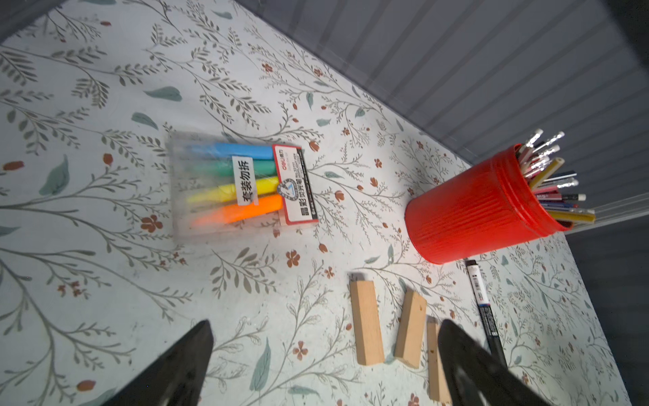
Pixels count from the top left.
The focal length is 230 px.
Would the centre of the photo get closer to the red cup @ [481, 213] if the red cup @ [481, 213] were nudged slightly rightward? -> no
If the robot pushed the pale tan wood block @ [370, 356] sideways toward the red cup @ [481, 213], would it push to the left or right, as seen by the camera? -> right
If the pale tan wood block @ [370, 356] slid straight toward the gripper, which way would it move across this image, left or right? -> left
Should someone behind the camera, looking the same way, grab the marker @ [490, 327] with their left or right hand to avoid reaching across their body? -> right
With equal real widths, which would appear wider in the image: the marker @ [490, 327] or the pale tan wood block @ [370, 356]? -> the pale tan wood block
